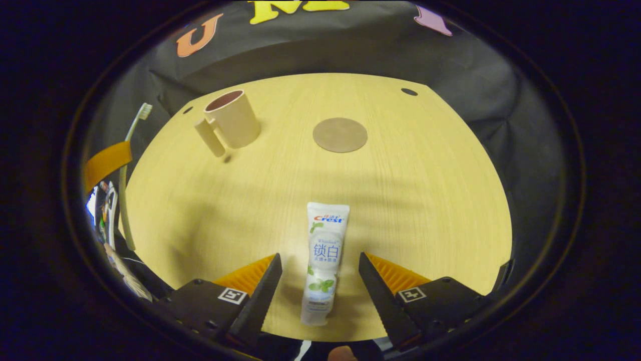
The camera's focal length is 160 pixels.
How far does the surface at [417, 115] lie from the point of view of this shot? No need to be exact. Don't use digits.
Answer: twenty-nine centimetres
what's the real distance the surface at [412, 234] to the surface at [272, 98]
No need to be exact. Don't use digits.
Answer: forty-seven centimetres
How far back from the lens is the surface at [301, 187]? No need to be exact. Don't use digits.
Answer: twenty-two centimetres
